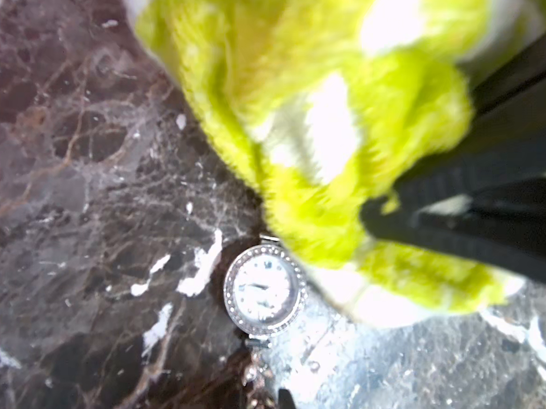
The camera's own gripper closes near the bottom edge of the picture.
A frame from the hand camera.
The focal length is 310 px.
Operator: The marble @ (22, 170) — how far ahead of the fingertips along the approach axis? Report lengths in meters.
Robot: Depth-wise, along the approach, the marble @ (22, 170) lies in front of the fingers by 0.024 m.
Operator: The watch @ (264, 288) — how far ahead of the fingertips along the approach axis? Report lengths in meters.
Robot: Depth-wise, along the approach, the watch @ (264, 288) lies in front of the fingers by 0.019 m.
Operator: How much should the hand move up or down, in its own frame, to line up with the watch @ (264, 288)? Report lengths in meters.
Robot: The TCP, moving up or down in the gripper's own frame to center on the watch @ (264, 288), needs to go 0.027 m up.
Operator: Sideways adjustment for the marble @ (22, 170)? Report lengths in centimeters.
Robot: The lateral move that lines the hand up with the marble @ (22, 170) is 6.8 cm to the left.
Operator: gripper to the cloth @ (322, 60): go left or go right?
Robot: With the gripper as reference, the cloth @ (322, 60) sits to the right.
